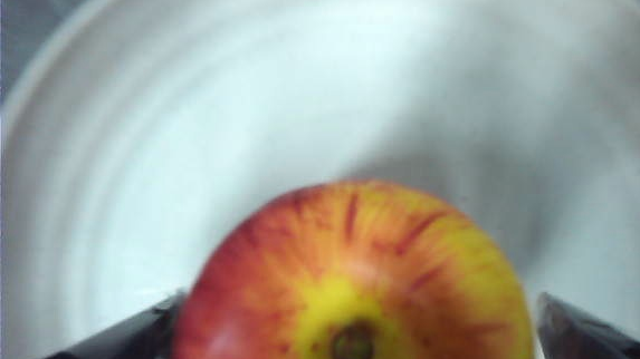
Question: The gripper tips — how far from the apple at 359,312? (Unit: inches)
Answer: Approximately 2.0 in.

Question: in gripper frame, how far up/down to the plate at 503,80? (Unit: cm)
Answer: It's 5.6 cm up.

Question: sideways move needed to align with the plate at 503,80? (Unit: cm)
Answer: Roughly 3.8 cm to the right.

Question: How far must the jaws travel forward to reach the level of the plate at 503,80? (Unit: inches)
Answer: 1.1 in or so.

